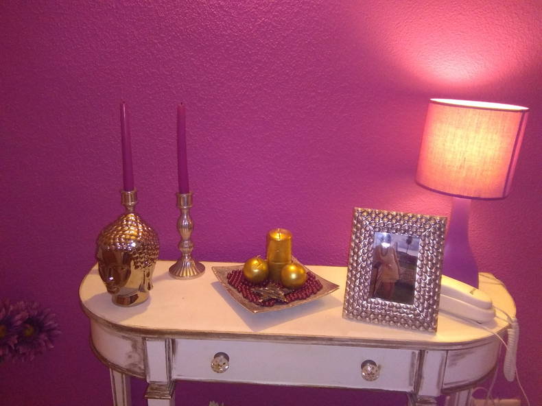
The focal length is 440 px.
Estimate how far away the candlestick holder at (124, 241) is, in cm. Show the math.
Edge pixels: (127, 191), (127, 305)
Real span ≈ 24.9 cm
Span in pixels = 305 - 191 = 114 px
Depth = focal length · real span / span in pixels = 440 · 24.9 / 114 = 96.1 cm
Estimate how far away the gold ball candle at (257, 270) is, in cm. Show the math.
Edge pixels: (257, 256), (256, 284)
Real span ≈ 6.9 cm
Span in pixels = √((257 - 256)² + (284 - 256)²) = 28 px
Depth = focal length · real span / span in pixels = 440 · 6.9 / 28 = 108.4 cm
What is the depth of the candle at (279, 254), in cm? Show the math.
Edge pixels: (278, 228), (278, 281)
Real span ≈ 12.8 cm
Span in pixels = 281 - 228 = 53 px
Depth = focal length · real span / span in pixels = 440 · 12.8 / 53 = 106.3 cm
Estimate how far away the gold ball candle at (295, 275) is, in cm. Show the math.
Edge pixels: (280, 275), (307, 275)
Real span ≈ 6.4 cm
Span in pixels = 307 - 280 = 27 px
Depth = focal length · real span / span in pixels = 440 · 6.4 / 27 = 104.3 cm
